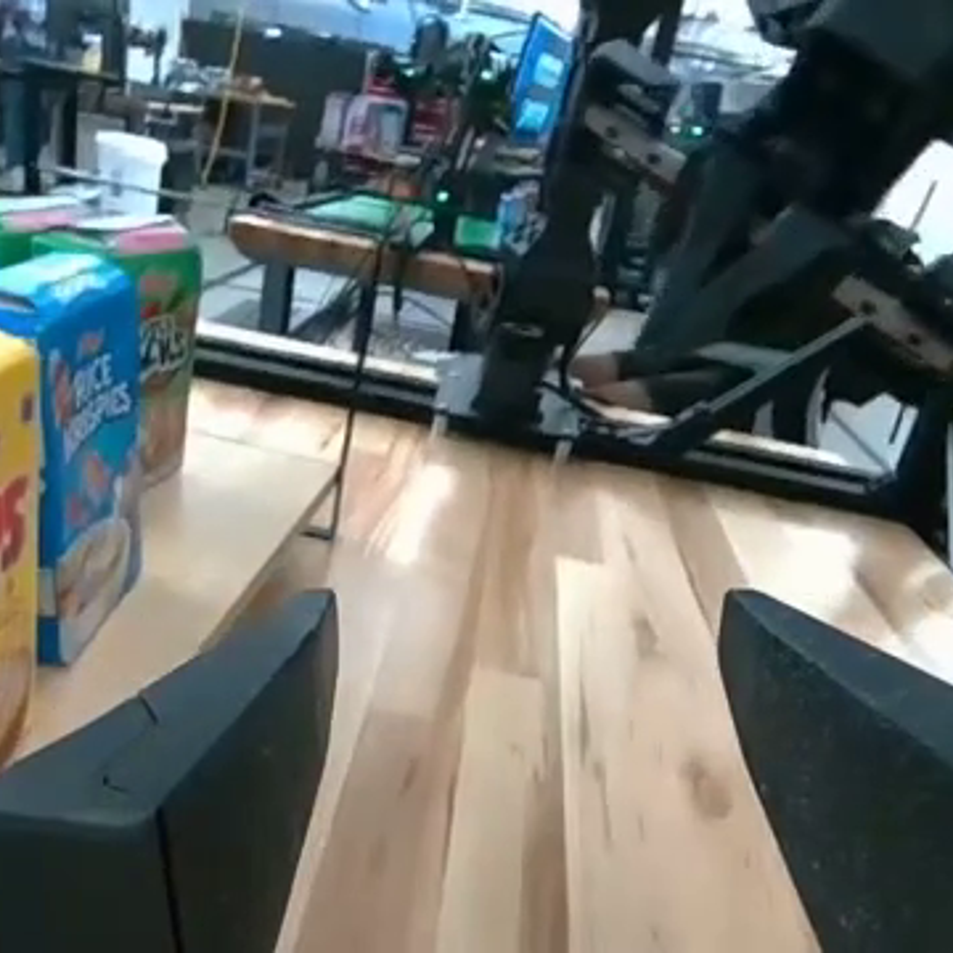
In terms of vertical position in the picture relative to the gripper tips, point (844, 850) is further down.
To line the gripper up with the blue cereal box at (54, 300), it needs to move 136 millimeters to the left.
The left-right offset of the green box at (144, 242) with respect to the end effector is 153 millimeters to the left.
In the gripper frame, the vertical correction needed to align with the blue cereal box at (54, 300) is 19 millimeters up.
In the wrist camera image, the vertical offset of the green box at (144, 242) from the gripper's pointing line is 27 millimeters up.
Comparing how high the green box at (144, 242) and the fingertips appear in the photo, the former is higher.
